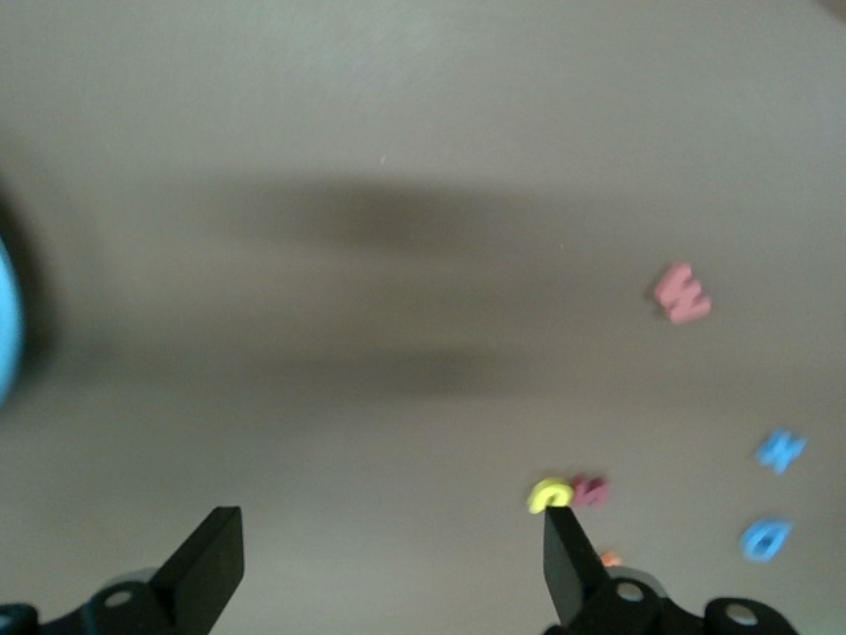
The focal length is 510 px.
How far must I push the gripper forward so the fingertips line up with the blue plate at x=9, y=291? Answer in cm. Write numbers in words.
eight centimetres
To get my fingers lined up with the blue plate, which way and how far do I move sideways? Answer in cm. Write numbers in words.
left by eighteen centimetres
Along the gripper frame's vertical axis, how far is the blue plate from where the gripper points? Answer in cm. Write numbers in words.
up by seven centimetres
